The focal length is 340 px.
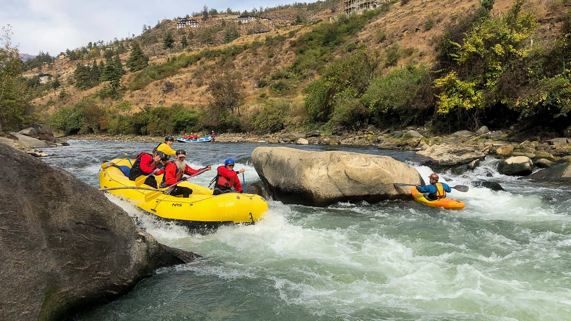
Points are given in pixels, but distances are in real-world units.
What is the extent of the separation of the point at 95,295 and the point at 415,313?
3433 mm

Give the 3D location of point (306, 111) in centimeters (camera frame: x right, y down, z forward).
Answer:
(191, -449, 3122)

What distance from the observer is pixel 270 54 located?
60.9 metres

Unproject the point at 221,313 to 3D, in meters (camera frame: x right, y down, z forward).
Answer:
(-0.71, 1.70, 3.74)

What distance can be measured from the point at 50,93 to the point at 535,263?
303 feet

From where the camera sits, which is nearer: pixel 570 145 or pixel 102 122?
pixel 570 145

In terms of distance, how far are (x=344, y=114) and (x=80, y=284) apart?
22.7 m

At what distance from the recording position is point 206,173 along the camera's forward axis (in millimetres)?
12867

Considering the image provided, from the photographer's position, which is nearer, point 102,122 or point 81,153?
point 81,153

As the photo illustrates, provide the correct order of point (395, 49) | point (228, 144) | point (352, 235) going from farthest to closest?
point (395, 49), point (228, 144), point (352, 235)

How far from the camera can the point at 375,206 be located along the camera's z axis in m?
8.09

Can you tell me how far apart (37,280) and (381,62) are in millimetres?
33615

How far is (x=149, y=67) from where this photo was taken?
69.2 meters

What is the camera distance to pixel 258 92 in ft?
163

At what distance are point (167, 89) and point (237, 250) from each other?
58.4 metres

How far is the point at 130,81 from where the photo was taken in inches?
2672

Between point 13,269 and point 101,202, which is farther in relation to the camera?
point 101,202

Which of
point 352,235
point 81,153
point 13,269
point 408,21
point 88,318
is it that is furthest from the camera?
point 408,21

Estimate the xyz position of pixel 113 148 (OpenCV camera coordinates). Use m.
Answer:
(-11.76, -0.81, 23.02)

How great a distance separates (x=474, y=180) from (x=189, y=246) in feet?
27.2

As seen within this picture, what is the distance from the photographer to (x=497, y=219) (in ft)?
22.7

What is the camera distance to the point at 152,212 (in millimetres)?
6688

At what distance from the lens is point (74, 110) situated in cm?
4612
